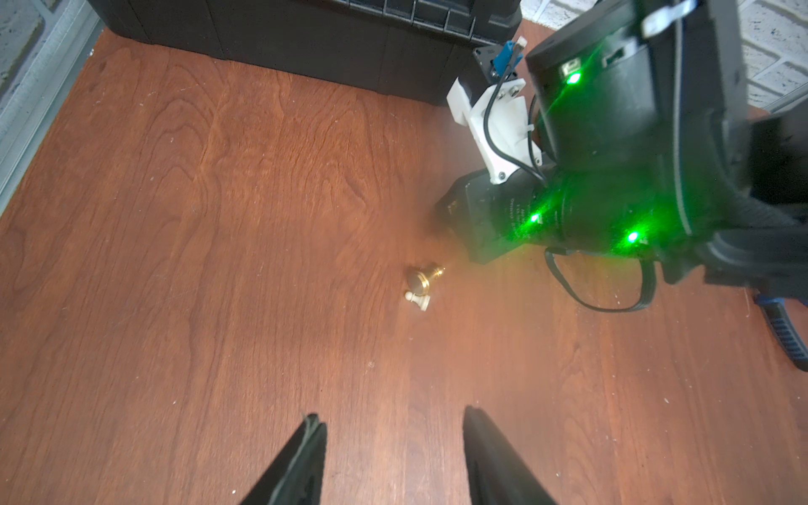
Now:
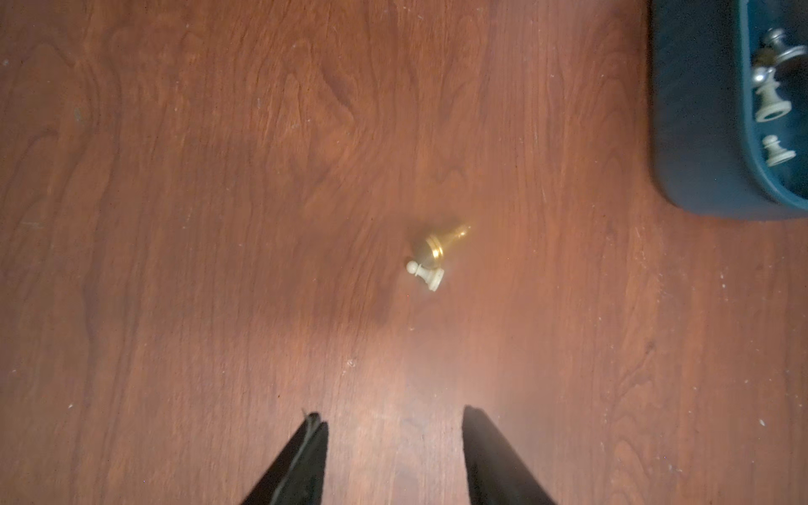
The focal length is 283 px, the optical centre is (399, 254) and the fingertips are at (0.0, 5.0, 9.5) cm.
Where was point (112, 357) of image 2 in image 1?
[205, 366]
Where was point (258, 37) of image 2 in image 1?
[306, 159]
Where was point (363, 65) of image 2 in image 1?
[370, 173]
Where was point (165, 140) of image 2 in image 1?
[247, 221]
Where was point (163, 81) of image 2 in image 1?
[247, 186]
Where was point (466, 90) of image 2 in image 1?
[434, 186]
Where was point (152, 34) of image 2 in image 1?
[241, 159]
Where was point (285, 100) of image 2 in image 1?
[322, 195]
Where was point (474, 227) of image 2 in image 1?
[447, 269]
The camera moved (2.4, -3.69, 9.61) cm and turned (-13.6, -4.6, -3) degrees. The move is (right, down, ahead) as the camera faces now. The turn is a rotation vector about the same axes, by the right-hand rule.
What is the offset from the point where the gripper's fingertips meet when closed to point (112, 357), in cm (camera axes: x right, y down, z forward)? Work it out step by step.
Match in image 1: (205, 366)
Lens distortion: small
Without the rotation = (205, 366) rotated by (13.6, 4.6, 3) degrees = (243, 282)
Shift in x = 243 − 112 = 131 px
Pixels from centre = 243 − 399 = -156 px
Depth = (focal length × move right − pixels from centre × move ahead) ÷ shift = (283 × 2.4 − (-156) × 9.61) ÷ 131 = (679.2 − (-1499.16)) ÷ 131 = 2178.36 ÷ 131 = 16.6 cm
Right of the camera ≈ -17.0 cm
Down from the camera ≈ 5.7 cm
Offset = (right, down, depth) − fingertips = (-17.0, 5.7, 16.6) − (0.0, 5.0, 9.5) = (-17.0, 0.7, 7.1) cm
Is that point where the fingertips would close? no
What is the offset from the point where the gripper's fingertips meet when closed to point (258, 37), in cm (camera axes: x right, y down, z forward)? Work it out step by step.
Match in image 1: (306, 159)
Lens distortion: small
Without the rotation = (306, 159) rotated by (13.6, 4.6, 3) degrees = (329, 75)
Shift in x = 329 − 258 = 71 px
Pixels from centre = 329 − 399 = -70 px
Depth = (focal length × move right − pixels from centre × move ahead) ÷ shift = (283 × 2.4 − (-70) × 9.61) ÷ 71 = (679.2 − (-672.7)) ÷ 71 = 1351.9 ÷ 71 = 19.0 cm
Right of the camera ≈ -9.5 cm
Down from the camera ≈ -13.8 cm
Offset = (right, down, depth) − fingertips = (-9.5, -13.8, 19.0) − (0.0, 5.0, 9.5) = (-9.5, -18.8, 9.5) cm
Is that point where the fingertips would close? no
